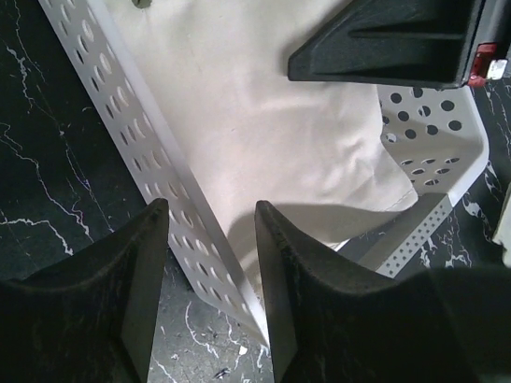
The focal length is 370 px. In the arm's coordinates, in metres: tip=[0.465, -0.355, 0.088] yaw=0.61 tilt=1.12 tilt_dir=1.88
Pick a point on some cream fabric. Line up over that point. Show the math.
Cream fabric: at (296, 145)
Spot straight below the gripper: (149, 212)
Offset right in the picture ~ 0.071 m
Offset up in the picture ~ 0.038 m
Picture right, in the arm's axes = (cos(yaw), sin(yaw)) = (cos(0.61), sin(0.61)) = (0.820, 0.573)
Picture up, in the arm's axes = (-sin(yaw), cos(yaw)) = (-0.573, 0.820)
Move = offset right * picture right + offset up * picture up = 0.071 * (0.820, 0.573) + 0.038 * (-0.573, 0.820) = (0.036, 0.072) m
Target = tip + move = (0.465, -0.355) + (0.036, 0.072) = (0.501, -0.283) m
Distance to move = sqrt(0.036**2 + 0.072**2) = 0.080 m
Already lined up (within 0.02 m)? 0.080 >= 0.02, so no
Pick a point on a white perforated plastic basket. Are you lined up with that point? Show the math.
White perforated plastic basket: at (435, 135)
Spot straight below the gripper: (149, 212)
Offset right in the picture ~ 0.187 m
Offset up in the picture ~ 0.054 m
Picture right, in the arm's axes = (cos(yaw), sin(yaw)) = (cos(0.61), sin(0.61)) = (0.820, 0.573)
Picture up, in the arm's axes = (-sin(yaw), cos(yaw)) = (-0.573, 0.820)
Move = offset right * picture right + offset up * picture up = 0.187 * (0.820, 0.573) + 0.054 * (-0.573, 0.820) = (0.122, 0.151) m
Target = tip + move = (0.465, -0.355) + (0.122, 0.151) = (0.587, -0.204) m
Distance to move = sqrt(0.122**2 + 0.151**2) = 0.194 m
Lined up (within 0.02 m)? 0.194 >= 0.02, so no
